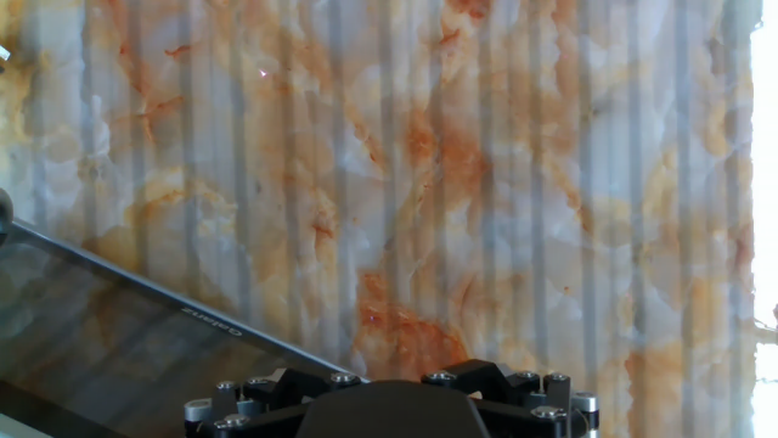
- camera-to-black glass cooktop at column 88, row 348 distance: 44.9 centimeters
